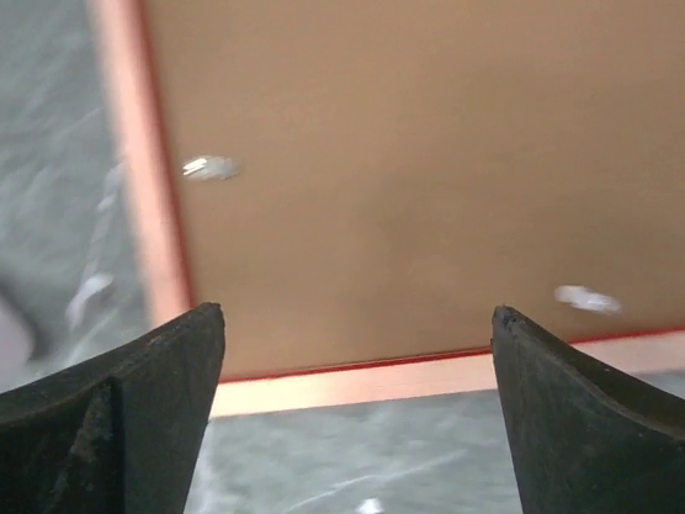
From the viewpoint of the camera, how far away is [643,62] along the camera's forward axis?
0.678ft

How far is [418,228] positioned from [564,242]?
6.3 cm

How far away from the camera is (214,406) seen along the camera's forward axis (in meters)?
0.253

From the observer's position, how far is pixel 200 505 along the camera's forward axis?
0.281 m

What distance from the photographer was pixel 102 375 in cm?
9.4

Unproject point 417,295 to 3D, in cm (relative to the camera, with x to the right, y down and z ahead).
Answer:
(3.3, 1.7, 23.6)

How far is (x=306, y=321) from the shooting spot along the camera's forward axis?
24.7cm

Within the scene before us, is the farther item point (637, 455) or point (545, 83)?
point (545, 83)

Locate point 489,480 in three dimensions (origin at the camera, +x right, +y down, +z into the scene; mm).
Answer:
(70, 106, 251)

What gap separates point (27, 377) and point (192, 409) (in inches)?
8.33

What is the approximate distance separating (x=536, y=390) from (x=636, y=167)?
151mm

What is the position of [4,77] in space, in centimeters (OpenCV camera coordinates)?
(-16.7, -8.9, 27.2)

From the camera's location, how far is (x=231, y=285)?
252mm

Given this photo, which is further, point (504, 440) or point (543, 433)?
point (504, 440)

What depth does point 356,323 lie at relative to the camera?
0.243m

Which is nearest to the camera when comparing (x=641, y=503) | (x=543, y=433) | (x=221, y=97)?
(x=641, y=503)

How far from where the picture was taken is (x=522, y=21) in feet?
0.702

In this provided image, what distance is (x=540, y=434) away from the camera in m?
0.101

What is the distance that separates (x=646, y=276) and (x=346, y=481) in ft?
0.554

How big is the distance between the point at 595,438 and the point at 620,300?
0.166 metres

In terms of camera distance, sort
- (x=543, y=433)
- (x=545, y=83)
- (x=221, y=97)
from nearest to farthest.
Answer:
(x=543, y=433) → (x=545, y=83) → (x=221, y=97)

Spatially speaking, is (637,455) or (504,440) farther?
(504,440)

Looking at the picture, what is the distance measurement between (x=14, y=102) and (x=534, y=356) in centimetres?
28.0
